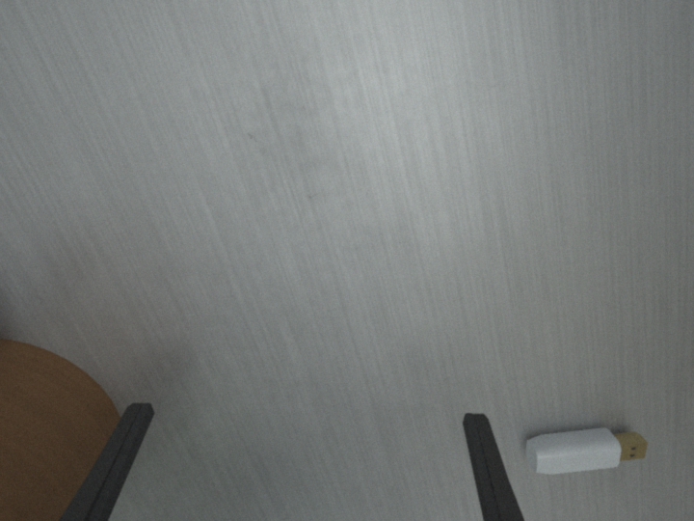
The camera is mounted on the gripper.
Prompt: Is the spot at (226, 178) further away from the camera than the plug at (583, 451)? Write 1 for yes and 0 for no.
Response: 0

Prompt: the camera and the spot at (16, 441) more than 0.06 m apart? Write 1 for yes and 0 for no.
Response: 1

Prompt: Which of the spot at (207, 27) and the spot at (253, 325) is at the front, depth-wise?
Response: spot at (207, 27)

Prompt: Verify: the spot at (331, 84) has smaller depth from the camera than the spot at (669, 415). Write 1 for yes and 0 for no.
Response: 1

